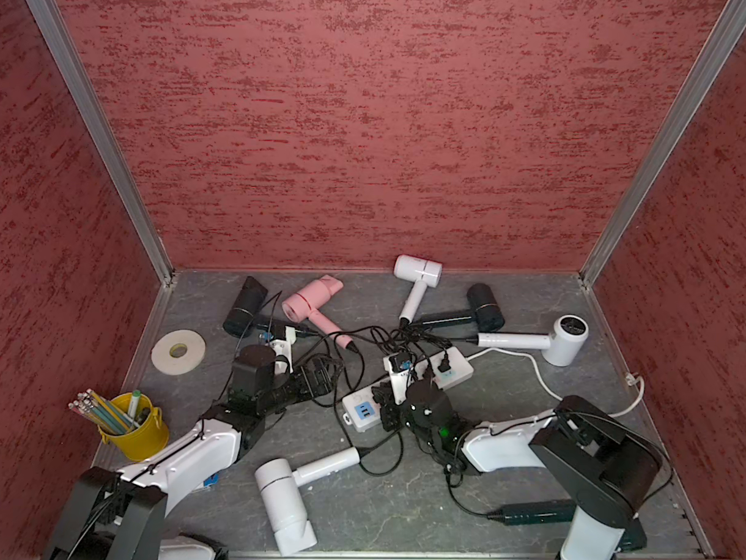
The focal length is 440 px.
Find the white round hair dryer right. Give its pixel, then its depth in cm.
(564, 341), 98.2 cm
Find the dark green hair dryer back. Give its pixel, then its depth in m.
(484, 311), 1.085 m
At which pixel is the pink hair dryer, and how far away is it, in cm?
(306, 303), 108.7 cm
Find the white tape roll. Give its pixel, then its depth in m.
(196, 348), 1.064 m
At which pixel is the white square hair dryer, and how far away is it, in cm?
(424, 273), 115.5 cm
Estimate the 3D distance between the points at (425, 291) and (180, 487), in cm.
79.2
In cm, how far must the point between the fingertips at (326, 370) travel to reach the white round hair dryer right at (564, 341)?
53.4
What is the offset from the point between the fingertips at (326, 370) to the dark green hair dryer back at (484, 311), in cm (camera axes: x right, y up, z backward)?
37.3, 11.7, -21.2
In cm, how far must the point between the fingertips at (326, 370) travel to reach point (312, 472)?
19.3
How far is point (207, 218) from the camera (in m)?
1.13
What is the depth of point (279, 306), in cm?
110.7
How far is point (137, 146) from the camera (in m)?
0.97
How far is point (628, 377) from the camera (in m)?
1.05
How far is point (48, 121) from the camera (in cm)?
79.8
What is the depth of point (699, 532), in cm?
86.7
